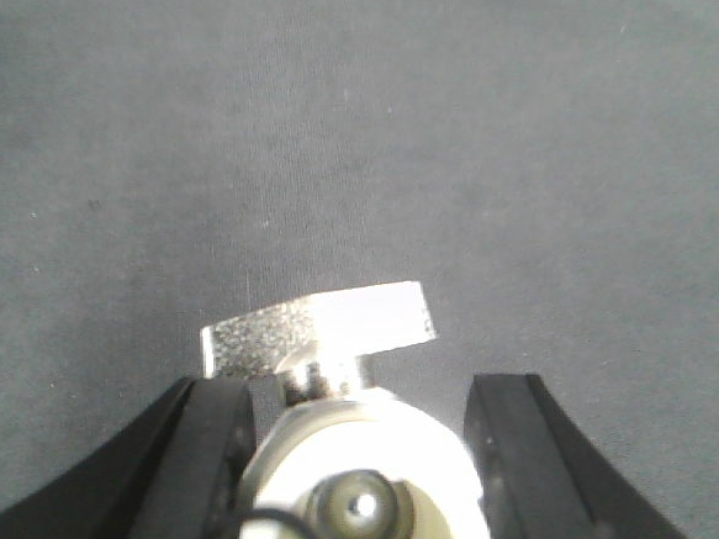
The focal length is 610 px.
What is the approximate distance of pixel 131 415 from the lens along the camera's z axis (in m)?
0.398

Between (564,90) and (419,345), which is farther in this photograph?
(564,90)

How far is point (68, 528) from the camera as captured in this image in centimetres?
7.2

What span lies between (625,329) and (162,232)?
0.329m

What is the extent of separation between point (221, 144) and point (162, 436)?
0.404 meters

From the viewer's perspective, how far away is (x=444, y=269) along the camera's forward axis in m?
0.429

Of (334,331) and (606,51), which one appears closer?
(334,331)

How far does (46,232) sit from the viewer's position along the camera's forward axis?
1.473 feet

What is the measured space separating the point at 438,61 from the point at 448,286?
194mm

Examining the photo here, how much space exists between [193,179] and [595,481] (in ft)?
1.371

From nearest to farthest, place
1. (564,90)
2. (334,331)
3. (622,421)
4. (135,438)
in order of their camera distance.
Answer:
(135,438) → (334,331) → (622,421) → (564,90)

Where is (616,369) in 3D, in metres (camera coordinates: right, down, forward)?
(0.165, 0.064, 0.400)

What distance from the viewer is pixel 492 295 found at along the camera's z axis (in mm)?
421

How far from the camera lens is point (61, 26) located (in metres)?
0.518

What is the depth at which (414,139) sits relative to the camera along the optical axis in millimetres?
466

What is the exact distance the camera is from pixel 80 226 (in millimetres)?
450

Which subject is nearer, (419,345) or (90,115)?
(419,345)

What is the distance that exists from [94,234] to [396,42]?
28.3 centimetres

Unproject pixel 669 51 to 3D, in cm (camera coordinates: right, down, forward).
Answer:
(24.8, -17.5, 49.0)

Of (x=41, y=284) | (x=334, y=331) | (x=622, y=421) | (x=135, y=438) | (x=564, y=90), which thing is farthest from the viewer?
(x=564, y=90)

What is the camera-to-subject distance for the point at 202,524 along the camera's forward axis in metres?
0.078

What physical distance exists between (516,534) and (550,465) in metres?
0.013

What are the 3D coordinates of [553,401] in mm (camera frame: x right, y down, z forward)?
(33, 22, 106)
